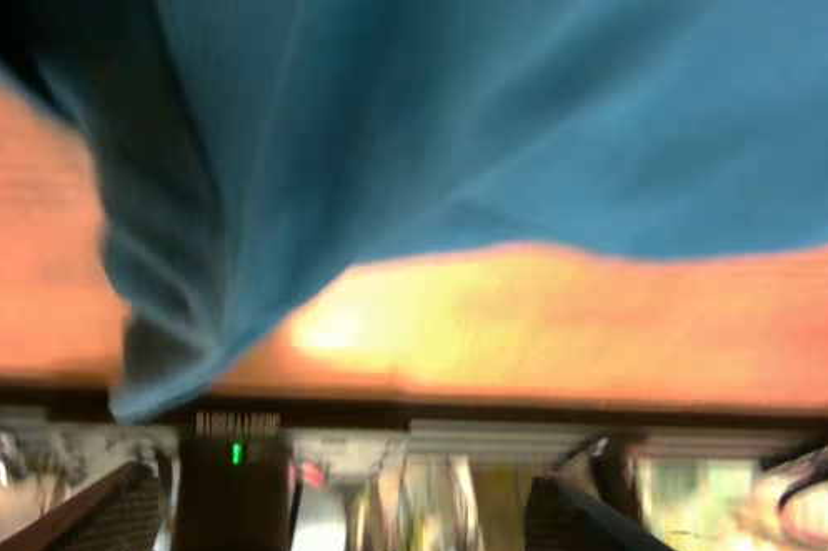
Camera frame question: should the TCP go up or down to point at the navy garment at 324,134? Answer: Up.
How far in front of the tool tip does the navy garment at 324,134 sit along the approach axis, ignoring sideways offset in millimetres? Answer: About 94mm.
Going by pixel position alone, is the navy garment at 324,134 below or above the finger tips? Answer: Above.
